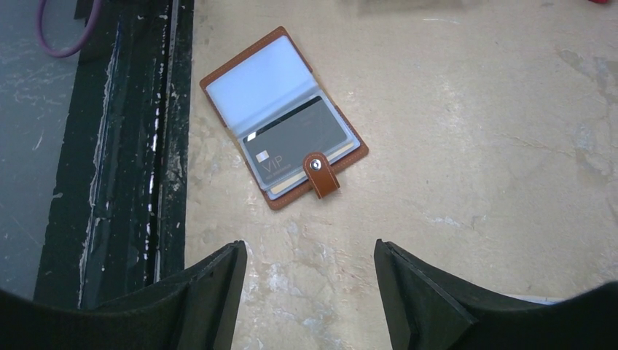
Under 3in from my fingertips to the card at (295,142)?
no
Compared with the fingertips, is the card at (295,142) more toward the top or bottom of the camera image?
top
